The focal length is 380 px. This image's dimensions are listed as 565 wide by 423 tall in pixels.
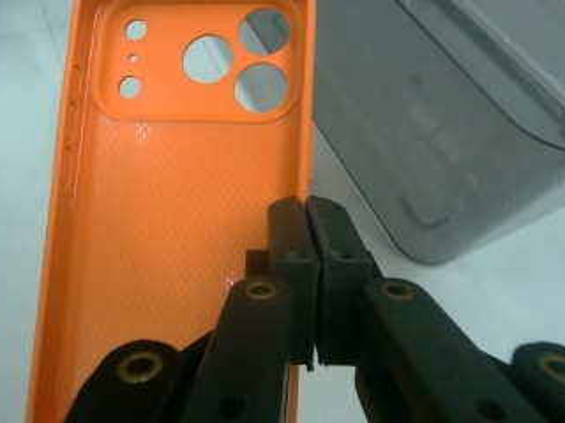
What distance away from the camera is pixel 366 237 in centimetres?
20.4

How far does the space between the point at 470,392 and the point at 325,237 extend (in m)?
0.04

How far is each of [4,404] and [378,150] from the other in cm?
19.5

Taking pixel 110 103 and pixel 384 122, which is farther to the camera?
pixel 384 122

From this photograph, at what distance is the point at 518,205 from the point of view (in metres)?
0.14

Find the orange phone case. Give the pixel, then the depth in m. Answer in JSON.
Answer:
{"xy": [159, 221], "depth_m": 0.105}

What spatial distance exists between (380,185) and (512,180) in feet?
0.24

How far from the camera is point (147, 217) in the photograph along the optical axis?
0.347ft

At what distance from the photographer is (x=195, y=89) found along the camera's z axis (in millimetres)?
107

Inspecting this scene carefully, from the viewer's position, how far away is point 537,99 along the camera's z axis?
265 mm

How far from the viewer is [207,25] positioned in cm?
11.4

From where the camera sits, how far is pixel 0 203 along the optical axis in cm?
19.0

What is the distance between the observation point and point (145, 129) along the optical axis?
0.352ft

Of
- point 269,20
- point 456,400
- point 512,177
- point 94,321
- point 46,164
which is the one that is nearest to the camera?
point 456,400

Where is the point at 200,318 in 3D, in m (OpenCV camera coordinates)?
(-0.022, 0.029, 0.102)

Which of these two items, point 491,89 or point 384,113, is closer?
point 384,113

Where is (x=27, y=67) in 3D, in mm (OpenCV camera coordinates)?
(-161, -91, 234)

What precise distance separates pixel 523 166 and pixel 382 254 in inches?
3.61
